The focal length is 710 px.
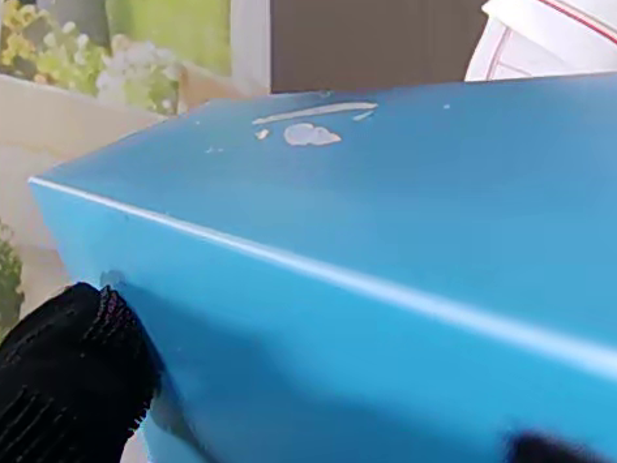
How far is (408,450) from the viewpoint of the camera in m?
0.064

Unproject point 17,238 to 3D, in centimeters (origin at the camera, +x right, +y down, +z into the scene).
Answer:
(-17.8, 0.4, 41.9)

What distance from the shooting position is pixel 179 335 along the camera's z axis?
0.095 m

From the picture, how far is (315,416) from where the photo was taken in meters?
0.075

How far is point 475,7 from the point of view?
1.103ft

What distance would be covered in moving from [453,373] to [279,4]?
508 millimetres

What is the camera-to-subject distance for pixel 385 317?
2.41 inches

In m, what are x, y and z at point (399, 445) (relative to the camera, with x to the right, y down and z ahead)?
(0.008, 0.019, 0.065)

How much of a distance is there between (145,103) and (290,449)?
44.4 cm

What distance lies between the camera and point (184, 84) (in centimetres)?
51.9

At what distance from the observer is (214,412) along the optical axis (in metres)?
0.094

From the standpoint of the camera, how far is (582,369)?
1.90 inches

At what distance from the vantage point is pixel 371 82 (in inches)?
16.11

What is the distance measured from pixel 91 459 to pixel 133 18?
47.7 centimetres

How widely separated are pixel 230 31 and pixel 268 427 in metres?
0.507

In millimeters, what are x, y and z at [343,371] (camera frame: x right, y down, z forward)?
(3, 13, 68)

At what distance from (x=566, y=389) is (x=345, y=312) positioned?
2.2 cm
